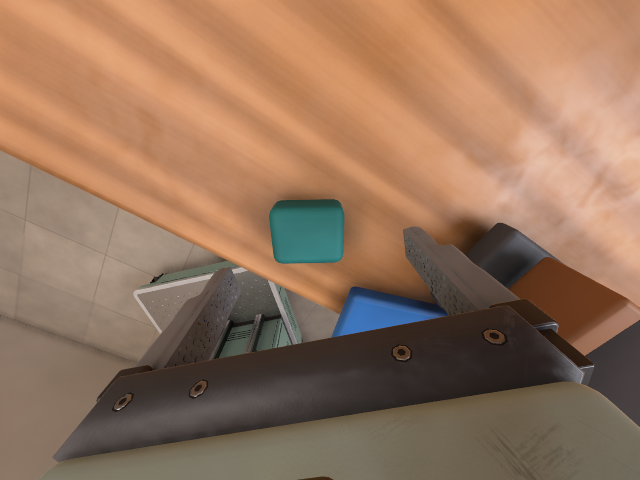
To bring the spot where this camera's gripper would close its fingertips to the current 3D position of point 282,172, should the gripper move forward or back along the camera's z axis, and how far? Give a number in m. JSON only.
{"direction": "forward", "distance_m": 0.047}

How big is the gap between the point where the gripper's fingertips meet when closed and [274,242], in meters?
0.052

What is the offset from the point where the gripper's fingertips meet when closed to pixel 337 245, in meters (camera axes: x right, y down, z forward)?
(0.016, -0.009, 0.037)

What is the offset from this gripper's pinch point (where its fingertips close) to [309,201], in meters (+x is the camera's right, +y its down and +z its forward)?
(-0.007, -0.046, 0.043)

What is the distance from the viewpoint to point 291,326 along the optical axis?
1.065 m

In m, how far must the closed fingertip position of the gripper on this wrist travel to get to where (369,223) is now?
0.087

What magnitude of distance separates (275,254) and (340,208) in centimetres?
6.5

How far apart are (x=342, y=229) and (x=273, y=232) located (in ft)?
0.179

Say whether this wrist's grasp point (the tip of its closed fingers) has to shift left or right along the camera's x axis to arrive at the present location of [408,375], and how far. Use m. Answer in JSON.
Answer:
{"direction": "right", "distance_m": 0.020}

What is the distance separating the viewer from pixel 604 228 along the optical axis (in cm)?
22.3

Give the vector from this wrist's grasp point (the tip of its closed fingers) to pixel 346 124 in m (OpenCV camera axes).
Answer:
(0.022, -0.104, 0.032)

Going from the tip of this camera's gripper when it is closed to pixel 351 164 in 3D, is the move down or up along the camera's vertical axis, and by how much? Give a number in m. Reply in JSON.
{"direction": "up", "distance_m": 0.077}

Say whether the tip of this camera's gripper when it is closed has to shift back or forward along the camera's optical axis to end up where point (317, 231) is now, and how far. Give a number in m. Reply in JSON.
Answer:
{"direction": "forward", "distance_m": 0.032}

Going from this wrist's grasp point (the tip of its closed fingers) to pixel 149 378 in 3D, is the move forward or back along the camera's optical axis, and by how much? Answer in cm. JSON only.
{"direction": "back", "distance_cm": 8.7}

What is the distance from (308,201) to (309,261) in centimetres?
5.0

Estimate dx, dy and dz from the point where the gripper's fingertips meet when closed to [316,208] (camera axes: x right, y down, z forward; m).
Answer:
(-0.001, -0.038, 0.028)

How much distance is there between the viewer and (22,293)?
45.05 inches

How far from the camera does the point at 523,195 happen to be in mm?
209

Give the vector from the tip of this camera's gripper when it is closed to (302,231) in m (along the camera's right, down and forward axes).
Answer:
(-0.012, -0.021, 0.031)

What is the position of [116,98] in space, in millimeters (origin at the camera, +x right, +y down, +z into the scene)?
(-152, -105, 175)
